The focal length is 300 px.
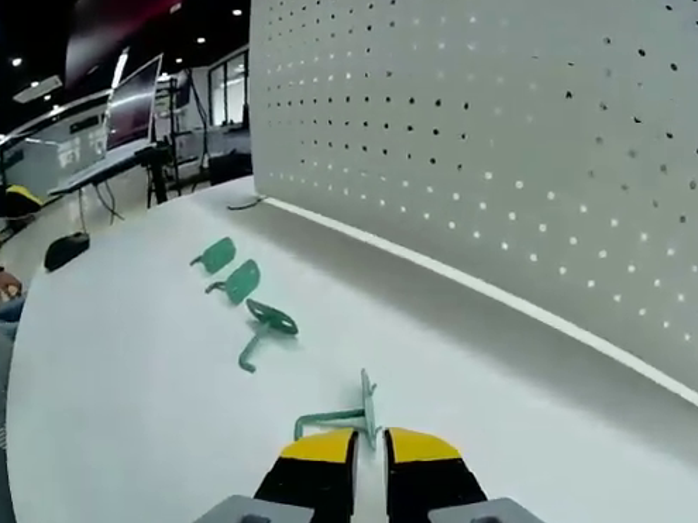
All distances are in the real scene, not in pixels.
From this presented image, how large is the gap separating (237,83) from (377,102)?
595.0 centimetres

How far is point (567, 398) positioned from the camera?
0.451 ft

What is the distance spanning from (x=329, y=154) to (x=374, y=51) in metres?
0.128

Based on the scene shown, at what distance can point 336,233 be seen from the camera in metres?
0.344

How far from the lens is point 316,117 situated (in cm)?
31.3

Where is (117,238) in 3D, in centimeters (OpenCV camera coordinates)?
(-37.1, -4.7, 37.1)

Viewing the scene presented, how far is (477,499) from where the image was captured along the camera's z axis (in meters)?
0.051

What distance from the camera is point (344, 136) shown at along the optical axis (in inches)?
11.60

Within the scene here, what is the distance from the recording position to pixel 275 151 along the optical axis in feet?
1.286

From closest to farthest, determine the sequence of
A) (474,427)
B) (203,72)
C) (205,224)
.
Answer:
(474,427), (205,224), (203,72)

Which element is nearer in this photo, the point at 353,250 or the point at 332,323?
the point at 332,323

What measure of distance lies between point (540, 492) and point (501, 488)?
2.3 cm

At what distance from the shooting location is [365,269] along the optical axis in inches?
10.75

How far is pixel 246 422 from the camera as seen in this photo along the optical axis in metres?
0.137

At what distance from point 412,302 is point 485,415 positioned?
11.1 cm

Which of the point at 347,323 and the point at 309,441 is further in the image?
the point at 347,323

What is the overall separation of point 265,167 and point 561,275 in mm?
404

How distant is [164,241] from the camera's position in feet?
1.127

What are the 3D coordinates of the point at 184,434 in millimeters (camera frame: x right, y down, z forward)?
(-93, 92, 125)

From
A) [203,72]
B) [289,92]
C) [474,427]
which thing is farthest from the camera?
[203,72]

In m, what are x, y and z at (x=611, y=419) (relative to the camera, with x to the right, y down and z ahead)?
(0.169, 0.098, 0.115)

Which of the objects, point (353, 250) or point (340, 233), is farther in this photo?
point (340, 233)

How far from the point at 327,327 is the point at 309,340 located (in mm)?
17
